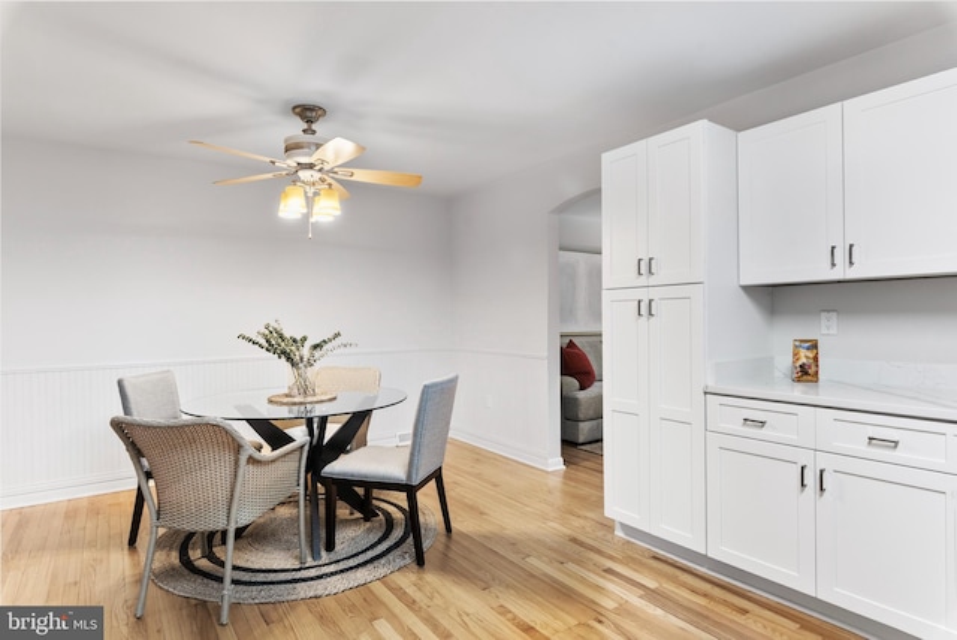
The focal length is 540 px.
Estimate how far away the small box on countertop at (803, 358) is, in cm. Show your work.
Edges: (805, 338), (805, 382)
Real span ≈ 21.1 cm
Span in pixels = 382 - 338 = 44 px
Distance = focal length · real span / span in pixels = 540 · 21.1 / 44 = 259.0 cm
